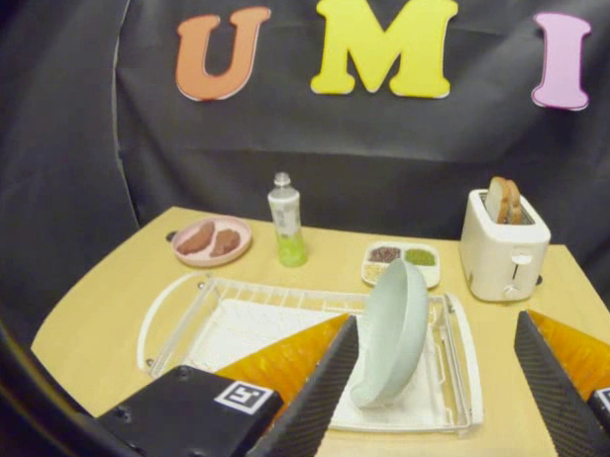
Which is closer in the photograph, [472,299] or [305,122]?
[472,299]

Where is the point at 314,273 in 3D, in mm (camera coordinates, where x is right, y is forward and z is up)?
(15, 647, -103)

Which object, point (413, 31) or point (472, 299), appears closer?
point (472, 299)

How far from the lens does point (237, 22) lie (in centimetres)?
69.0

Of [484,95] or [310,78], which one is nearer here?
[484,95]

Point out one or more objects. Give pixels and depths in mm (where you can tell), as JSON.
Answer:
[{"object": "plate", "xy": [393, 335]}, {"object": "tabletop", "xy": [96, 325]}, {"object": "toaster", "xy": [502, 256], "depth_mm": 437}, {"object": "bottle", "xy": [286, 222], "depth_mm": 626}, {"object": "dish rack", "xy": [453, 385], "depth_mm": 327}]

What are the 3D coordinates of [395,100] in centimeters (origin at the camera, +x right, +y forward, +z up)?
(19.9, 68.8, 35.3)

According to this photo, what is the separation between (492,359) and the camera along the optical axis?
38.1cm

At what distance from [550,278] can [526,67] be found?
0.585 m

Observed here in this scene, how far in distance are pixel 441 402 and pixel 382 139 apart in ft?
2.169

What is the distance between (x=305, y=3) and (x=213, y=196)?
0.664m

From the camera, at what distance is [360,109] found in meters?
0.723

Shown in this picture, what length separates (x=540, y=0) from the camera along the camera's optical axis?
1.372ft

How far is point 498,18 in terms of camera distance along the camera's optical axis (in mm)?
494

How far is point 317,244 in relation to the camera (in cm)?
75.1

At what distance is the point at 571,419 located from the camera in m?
0.048

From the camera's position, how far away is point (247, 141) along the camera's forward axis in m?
0.848

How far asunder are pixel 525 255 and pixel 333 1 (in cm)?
79.1
